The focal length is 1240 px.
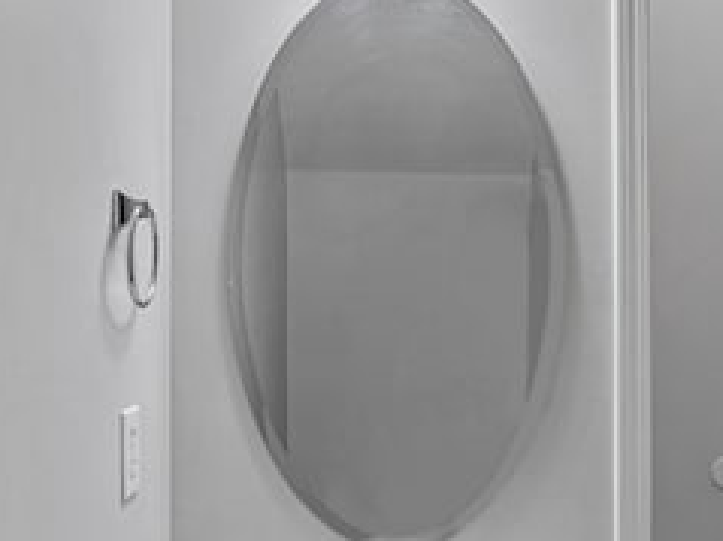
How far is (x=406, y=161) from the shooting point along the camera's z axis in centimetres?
208

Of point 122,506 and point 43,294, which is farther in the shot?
point 122,506

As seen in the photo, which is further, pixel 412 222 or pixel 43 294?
pixel 412 222

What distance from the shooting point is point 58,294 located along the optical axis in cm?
133

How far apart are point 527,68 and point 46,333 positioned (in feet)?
3.40

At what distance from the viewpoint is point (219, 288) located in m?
2.06

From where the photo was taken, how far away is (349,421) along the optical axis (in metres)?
2.05

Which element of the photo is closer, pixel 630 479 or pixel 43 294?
pixel 43 294

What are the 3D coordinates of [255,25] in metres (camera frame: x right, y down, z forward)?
(-0.17, -0.39, 2.06)

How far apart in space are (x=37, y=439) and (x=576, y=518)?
1033 mm

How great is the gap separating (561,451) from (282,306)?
1.69 ft

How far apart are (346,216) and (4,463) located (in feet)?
3.39

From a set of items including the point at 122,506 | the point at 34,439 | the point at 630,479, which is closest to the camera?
the point at 34,439

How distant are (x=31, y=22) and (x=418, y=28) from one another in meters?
0.93

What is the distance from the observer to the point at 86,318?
4.76ft

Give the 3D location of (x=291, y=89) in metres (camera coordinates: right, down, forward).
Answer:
(-0.11, -0.29, 2.06)

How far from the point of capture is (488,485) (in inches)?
78.9

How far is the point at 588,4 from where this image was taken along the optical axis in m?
2.02

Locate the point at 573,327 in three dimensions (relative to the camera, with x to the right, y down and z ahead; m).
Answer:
(0.35, 0.09, 2.01)

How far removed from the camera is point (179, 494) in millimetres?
2021

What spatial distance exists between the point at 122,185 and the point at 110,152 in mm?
83

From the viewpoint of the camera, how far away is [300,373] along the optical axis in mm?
2052

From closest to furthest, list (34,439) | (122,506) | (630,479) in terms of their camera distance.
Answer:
(34,439), (122,506), (630,479)
